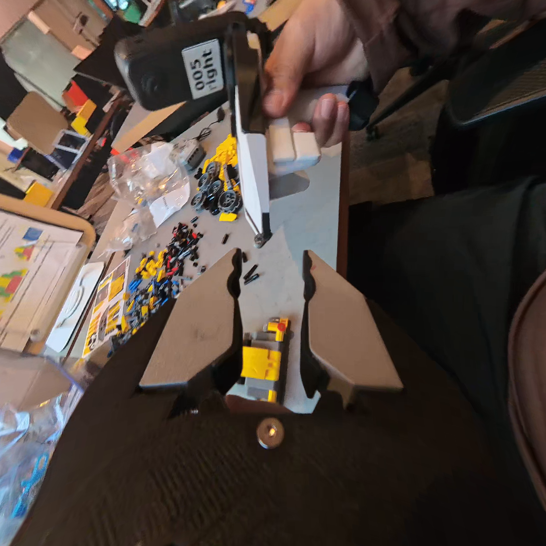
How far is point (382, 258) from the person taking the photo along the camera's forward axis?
11.98 inches

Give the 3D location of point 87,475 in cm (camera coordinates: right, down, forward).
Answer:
(-3.8, 4.1, 4.7)

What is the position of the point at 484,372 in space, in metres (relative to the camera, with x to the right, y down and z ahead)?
(0.202, 0.095, 0.219)

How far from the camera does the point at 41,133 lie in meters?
1.499

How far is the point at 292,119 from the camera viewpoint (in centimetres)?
18.8

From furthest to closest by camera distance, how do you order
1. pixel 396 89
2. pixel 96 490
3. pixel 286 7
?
pixel 396 89, pixel 286 7, pixel 96 490

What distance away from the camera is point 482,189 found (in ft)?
0.850

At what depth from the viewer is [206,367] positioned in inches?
2.64

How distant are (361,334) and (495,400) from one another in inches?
9.38

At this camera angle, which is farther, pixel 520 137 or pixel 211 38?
pixel 520 137

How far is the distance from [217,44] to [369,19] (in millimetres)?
115

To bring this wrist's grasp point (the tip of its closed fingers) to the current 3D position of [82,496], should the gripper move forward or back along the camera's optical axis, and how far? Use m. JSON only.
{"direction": "back", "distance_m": 0.111}

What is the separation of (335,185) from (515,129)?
1.770ft

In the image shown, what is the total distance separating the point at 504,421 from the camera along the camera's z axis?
20.3cm

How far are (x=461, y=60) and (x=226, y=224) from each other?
41.00 inches

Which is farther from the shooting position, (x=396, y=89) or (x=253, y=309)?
(x=396, y=89)

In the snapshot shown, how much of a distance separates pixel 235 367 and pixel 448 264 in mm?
272

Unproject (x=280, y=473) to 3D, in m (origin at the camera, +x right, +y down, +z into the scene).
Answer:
(0.002, 0.039, 0.044)

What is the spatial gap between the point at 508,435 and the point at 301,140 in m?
0.302

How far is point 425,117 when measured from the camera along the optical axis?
1020mm

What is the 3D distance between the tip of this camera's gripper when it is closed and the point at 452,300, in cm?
21.7

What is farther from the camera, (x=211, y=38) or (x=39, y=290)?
(x=39, y=290)

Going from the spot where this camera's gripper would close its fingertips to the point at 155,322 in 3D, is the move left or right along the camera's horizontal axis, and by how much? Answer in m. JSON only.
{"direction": "left", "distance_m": 0.042}

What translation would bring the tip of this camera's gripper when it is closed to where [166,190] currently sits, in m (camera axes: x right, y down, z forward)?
(-0.227, -0.162, 0.339)

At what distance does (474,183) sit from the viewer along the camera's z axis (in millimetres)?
584

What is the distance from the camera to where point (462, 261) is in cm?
24.2

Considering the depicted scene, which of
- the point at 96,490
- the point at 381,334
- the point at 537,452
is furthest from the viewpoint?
the point at 537,452
